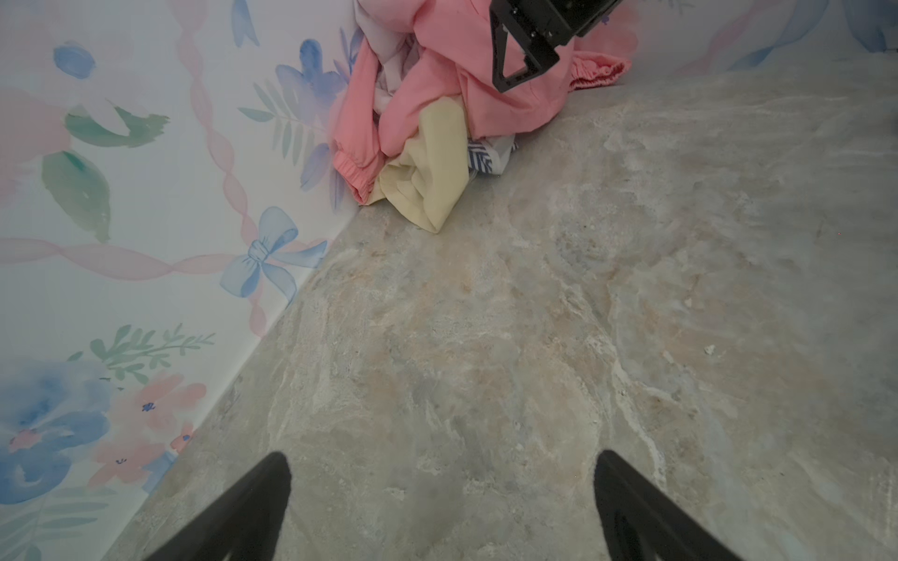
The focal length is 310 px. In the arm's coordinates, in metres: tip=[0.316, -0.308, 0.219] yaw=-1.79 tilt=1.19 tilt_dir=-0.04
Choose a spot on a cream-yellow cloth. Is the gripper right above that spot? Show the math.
Cream-yellow cloth: pixel (422, 180)
Spot straight below the gripper: (551, 523)
Gap right in the picture ≈ -0.088 m
Gap up in the picture ≈ 0.386 m
Picture right, in the arm's axes = (cos(yaw), sin(yaw)) = (cos(-1.79), sin(-1.79)) = (-0.217, -0.976)
Picture up, in the arm's axes = (-sin(yaw), cos(yaw)) = (0.976, -0.217)
Move = gap right * picture right + gap up * picture up = -0.088 * (-0.217, -0.976) + 0.386 * (0.976, -0.217) = (0.396, 0.002) m
Goal = tip + move = (0.316, -0.308) + (0.396, 0.002) = (0.712, -0.306) m
Distance to move = sqrt(0.396^2 + 0.002^2) = 0.396 m
Lined up (within 0.02 m)? 0.396 >= 0.02, so no
